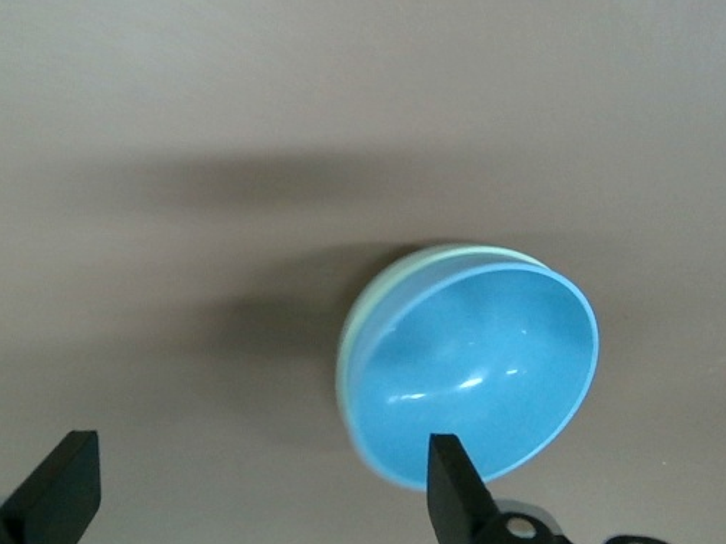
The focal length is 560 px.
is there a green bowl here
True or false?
true
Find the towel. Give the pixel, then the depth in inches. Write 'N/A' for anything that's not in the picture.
N/A
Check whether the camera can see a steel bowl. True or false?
false
